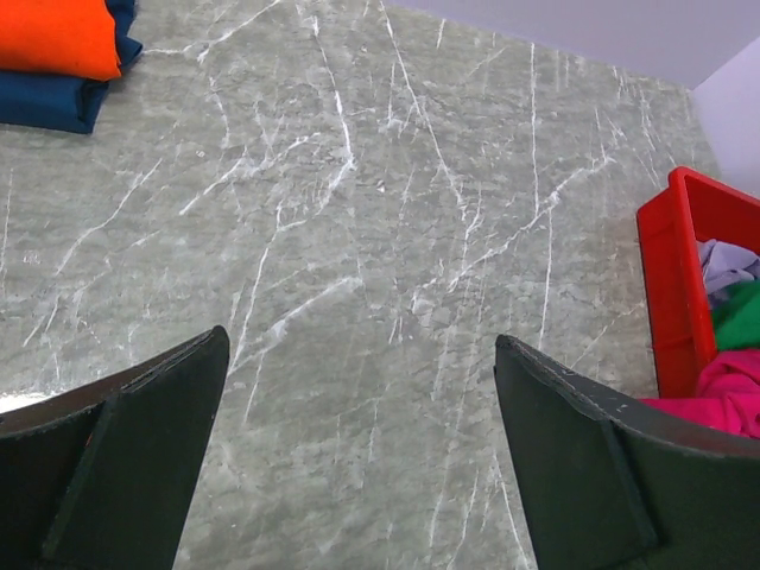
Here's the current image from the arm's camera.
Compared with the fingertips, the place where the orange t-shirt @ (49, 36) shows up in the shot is higher.
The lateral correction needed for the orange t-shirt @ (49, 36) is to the left.
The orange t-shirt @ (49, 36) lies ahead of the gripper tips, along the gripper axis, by 28.8cm.
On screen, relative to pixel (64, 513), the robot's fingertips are higher.
